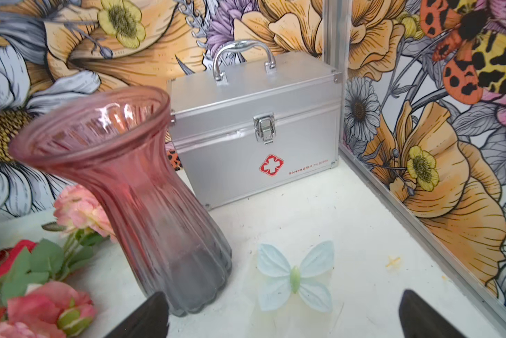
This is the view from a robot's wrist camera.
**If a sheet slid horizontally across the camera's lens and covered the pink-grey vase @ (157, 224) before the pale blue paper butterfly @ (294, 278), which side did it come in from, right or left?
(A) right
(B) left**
B

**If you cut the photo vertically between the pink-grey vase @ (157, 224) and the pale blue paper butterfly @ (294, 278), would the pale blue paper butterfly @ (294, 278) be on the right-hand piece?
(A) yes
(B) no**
A

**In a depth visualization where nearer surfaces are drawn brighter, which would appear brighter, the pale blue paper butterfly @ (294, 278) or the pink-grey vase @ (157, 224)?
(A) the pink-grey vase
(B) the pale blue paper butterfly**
A

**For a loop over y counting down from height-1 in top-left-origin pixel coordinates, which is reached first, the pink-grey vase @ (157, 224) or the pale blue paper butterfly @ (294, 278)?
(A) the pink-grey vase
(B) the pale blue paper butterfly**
B

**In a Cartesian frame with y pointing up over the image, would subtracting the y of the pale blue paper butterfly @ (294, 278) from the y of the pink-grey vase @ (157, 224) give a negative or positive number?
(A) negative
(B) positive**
B

